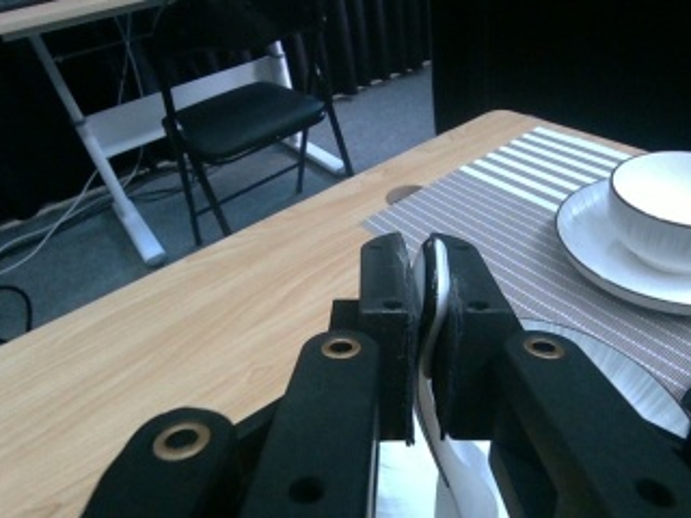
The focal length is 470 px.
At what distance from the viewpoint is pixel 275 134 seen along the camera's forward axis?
120.7 cm

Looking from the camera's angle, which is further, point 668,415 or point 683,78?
point 683,78

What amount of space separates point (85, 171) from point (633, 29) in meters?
1.967

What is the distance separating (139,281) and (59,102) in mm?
1670

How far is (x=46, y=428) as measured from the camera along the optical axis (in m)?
0.355

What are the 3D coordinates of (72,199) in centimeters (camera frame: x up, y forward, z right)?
(23.9, 194.8, -109.9)

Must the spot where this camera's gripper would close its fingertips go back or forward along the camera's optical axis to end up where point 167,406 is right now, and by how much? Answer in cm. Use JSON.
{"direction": "forward", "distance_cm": 23.9}

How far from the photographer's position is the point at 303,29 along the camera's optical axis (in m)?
1.145

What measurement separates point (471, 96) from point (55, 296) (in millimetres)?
1475

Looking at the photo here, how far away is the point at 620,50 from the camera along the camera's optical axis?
1244mm

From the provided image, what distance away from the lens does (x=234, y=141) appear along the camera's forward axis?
116.3 cm

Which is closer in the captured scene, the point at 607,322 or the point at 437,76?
the point at 607,322

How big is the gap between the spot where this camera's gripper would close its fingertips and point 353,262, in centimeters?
33.6

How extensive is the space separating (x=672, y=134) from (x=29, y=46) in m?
2.063

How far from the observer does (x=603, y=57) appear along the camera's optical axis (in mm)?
1290

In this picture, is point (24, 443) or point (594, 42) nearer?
point (24, 443)

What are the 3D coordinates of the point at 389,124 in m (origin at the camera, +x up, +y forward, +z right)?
(0.607, 2.107, 0.202)

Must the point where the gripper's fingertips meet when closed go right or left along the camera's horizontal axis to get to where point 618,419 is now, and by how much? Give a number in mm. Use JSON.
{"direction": "right", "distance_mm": 18}

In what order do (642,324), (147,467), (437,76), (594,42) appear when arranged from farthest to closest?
(437,76) > (594,42) > (642,324) > (147,467)

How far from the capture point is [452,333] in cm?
7.9

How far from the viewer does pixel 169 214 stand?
179.3cm

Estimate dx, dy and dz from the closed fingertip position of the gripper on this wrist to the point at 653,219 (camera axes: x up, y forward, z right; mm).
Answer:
(36, 203, 200)

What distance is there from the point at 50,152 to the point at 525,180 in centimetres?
189.9

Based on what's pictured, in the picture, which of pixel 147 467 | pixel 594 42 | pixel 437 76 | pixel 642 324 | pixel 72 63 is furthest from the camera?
pixel 72 63

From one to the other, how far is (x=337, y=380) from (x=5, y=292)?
1.885 m

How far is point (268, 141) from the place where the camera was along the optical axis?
1206 mm

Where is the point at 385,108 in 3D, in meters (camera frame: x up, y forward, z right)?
(0.725, 2.262, 0.196)
